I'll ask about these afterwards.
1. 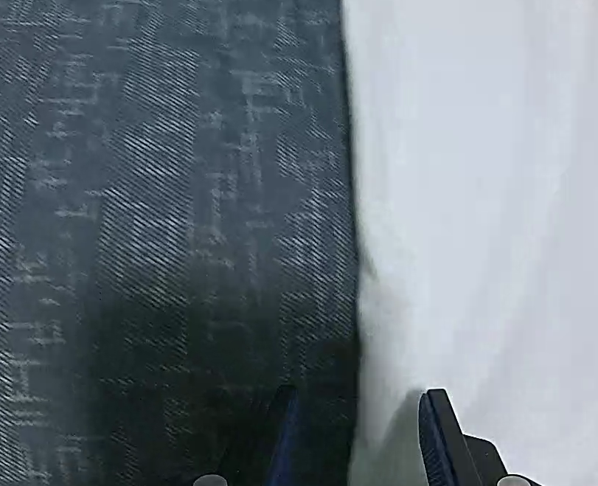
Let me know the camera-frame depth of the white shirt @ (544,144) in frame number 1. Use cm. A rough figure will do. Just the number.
19
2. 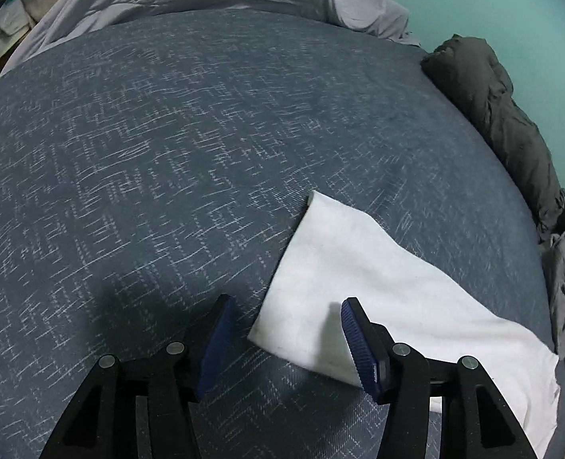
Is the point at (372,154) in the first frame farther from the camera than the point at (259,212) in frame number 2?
yes
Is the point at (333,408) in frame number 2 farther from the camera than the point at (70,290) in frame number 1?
no
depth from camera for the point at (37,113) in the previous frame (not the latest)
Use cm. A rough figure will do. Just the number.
14
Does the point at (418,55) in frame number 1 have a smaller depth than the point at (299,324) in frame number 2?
no
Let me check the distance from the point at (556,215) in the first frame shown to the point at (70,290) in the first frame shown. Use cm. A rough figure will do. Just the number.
20
